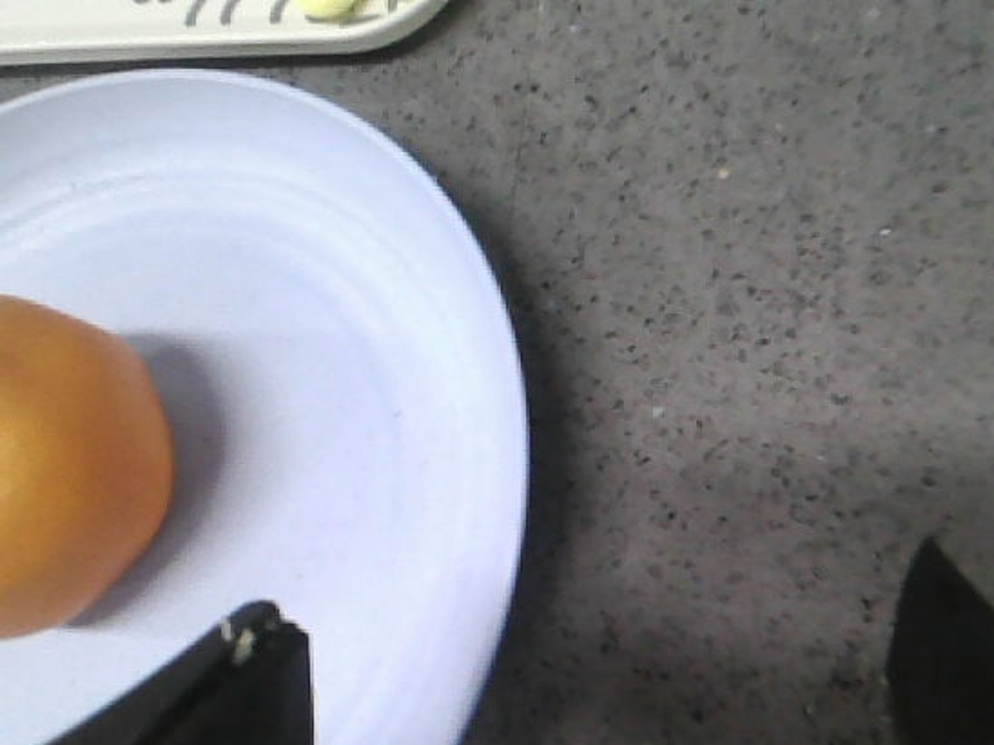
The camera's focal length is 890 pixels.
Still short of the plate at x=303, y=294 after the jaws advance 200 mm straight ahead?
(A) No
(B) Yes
A
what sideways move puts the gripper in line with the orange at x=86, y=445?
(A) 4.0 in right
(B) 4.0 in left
B
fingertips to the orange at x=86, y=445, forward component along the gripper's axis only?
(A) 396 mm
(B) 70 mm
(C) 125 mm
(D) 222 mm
B
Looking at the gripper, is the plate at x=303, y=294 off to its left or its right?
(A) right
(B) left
B
